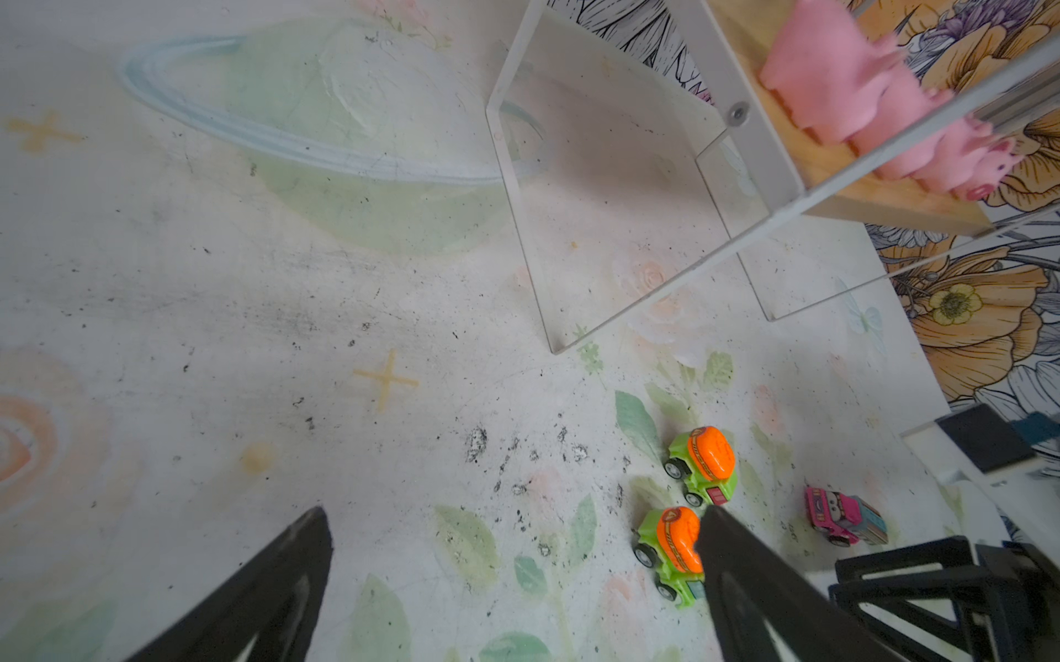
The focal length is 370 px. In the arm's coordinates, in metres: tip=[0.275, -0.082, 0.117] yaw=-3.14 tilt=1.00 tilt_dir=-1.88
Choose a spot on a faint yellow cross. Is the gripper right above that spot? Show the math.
Faint yellow cross: at (384, 375)
Where the gripper would land: (415, 527)
Error right in the image ~ -0.025 m
Error up in the image ~ 0.067 m
Image right, in the arm's axes = (cos(yaw), sin(yaw)) = (cos(-3.14), sin(-3.14)) = (-1.000, -0.002)
Image up, in the arm's axes = (-sin(yaw), cos(yaw)) = (0.002, -1.000)
Move = error right * image right + error up * image up = -0.025 * (-1.000, -0.002) + 0.067 * (0.002, -1.000) = (0.025, -0.067) m
Goal = tip + move = (0.275, -0.082) + (0.025, -0.067) = (0.300, -0.149) m
Length of the move = sqrt(0.025**2 + (-0.067)**2) = 0.072 m
Lined up (within 0.02 m)? 0.072 >= 0.02, so no
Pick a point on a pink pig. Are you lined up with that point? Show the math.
Pink pig: at (830, 72)
Where the gripper would land: (415, 527)
Error right in the image ~ 0.085 m
Error up in the image ~ 0.129 m
Image right, in the arm's axes = (cos(yaw), sin(yaw)) = (cos(-3.14), sin(-3.14)) = (-1.000, -0.002)
Image up, in the arm's axes = (-sin(yaw), cos(yaw)) = (0.002, -1.000)
Move = error right * image right + error up * image up = 0.085 * (-1.000, -0.002) + 0.129 * (0.002, -1.000) = (-0.085, -0.129) m
Goal = tip + move = (0.275, -0.082) + (-0.085, -0.129) = (0.190, -0.211) m
Length of the move = sqrt((-0.085)**2 + (-0.129)**2) = 0.154 m
Lined up (within 0.02 m)? 0.154 >= 0.02, so no
